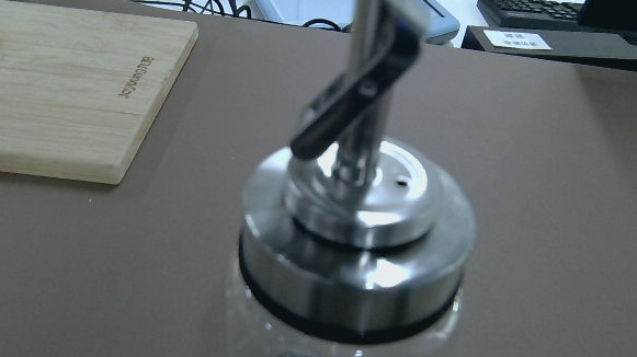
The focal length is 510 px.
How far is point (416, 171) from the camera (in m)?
0.109
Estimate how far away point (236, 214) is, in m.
0.340
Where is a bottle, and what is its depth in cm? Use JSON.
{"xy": [355, 243], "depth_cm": 9.9}
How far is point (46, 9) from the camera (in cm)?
49.8
